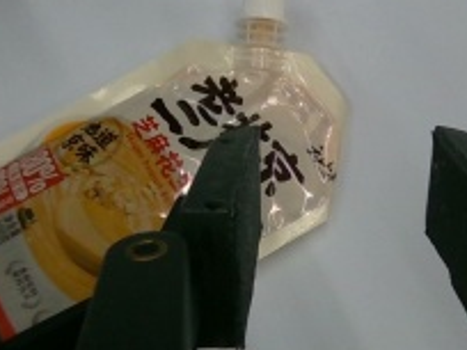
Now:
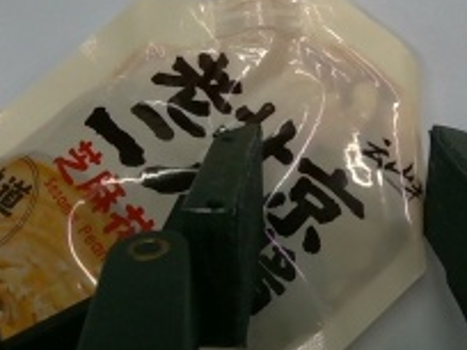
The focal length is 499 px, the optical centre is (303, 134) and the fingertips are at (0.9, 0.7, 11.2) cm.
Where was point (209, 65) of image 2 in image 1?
[226, 84]
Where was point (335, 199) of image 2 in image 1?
[289, 169]
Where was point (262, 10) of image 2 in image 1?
[263, 59]
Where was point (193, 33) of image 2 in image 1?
[219, 63]
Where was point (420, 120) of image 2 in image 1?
[342, 139]
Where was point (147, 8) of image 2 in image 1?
[194, 45]
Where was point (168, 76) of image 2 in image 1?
[200, 87]
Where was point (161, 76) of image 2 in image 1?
[196, 86]
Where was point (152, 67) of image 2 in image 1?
[191, 79]
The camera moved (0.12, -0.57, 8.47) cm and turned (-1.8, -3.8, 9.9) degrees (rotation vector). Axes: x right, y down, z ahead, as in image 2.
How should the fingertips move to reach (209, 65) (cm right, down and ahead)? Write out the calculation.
Same point in image 1: (226, 84)
Lens distortion: small
With the camera's turn undone = (226, 84) rotated by (1.8, 3.8, -9.9) degrees = (251, 80)
Parallax in x = 251 - 209 = 42 px
Pixels from centre = 251 - 303 = -52 px
Depth = (focal length · move right - pixels from centre · move ahead) / parallax = (499 · 0.12 - (-52) · 8.47) / 42 = (59.88 - (-440.44)) / 42 = 500.32 / 42 = 11.9 cm
Right of the camera = (x - centre x) · depth / focal length = (209 - 303) · 11.9 / 499 = -2.2 cm
Down from the camera = (y - centre y) · depth / focal length = (65 - 134) · 11.9 / 499 = -1.6 cm
Offset = (right, down, depth) - fingertips = (-2.2, -1.6, 11.9) - (0.9, 0.7, 11.2) = (-3.1, -2.3, 0.7) cm
Is that point where the fingertips would close? no
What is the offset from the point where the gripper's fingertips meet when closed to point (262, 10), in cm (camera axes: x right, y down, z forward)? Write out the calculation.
Same point in image 1: (263, 59)
Lens distortion: small
With the camera's turn undone = (263, 59) rotated by (1.8, 3.8, -9.9) degrees = (282, 48)
Parallax in y = 48 - 10 = 38 px
Pixels from centre = 48 - 134 = -86 px
Depth = (focal length · move down - pixels from centre · move ahead) / parallax = (499 · (-0.57) - (-86) · 8.47) / 38 = (-284.43 - (-728.42)) / 38 = 443.99 / 38 = 11.7 cm
Right of the camera = (x - centre x) · depth / focal length = (262 - 303) · 11.7 / 499 = -1.0 cm
Down from the camera = (y - centre y) · depth / focal length = (10 - 134) · 11.7 / 499 = -2.9 cm
Offset = (right, down, depth) - fingertips = (-1.0, -2.9, 11.7) - (0.9, 0.7, 11.2) = (-1.9, -3.6, 0.5) cm
Is that point where the fingertips would close? no
